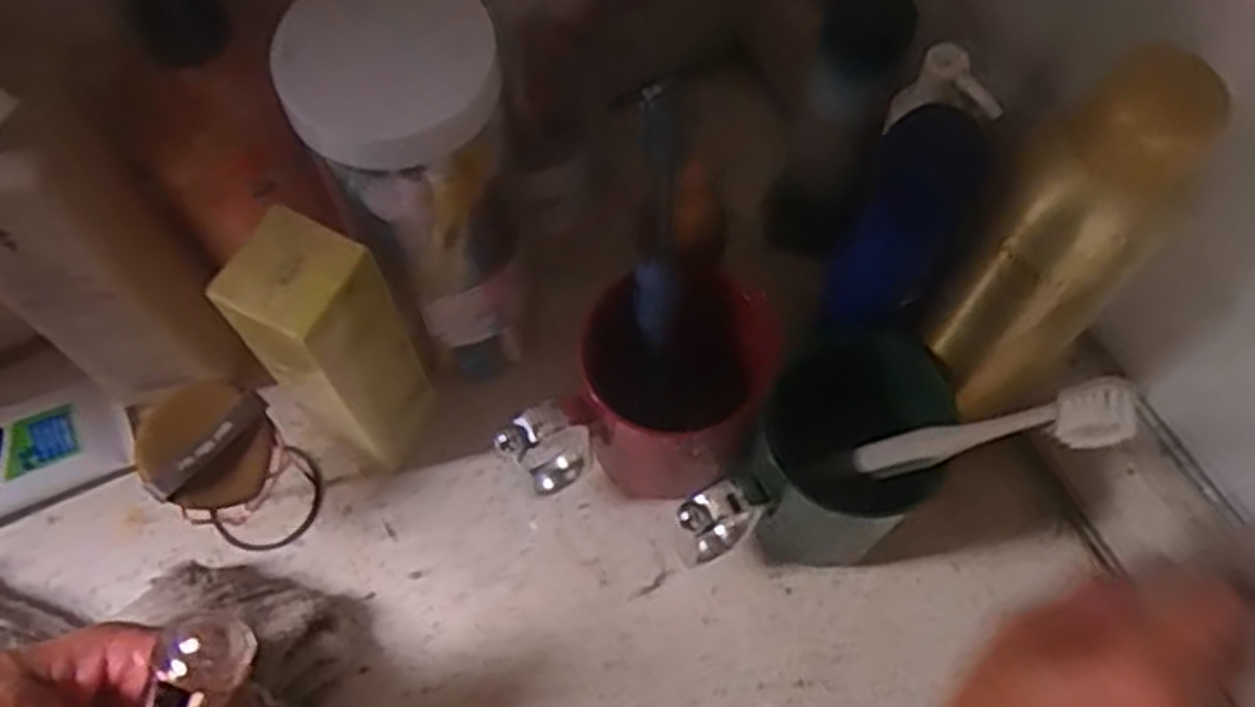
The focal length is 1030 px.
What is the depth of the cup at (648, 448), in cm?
43.9
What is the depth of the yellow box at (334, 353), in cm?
41.5
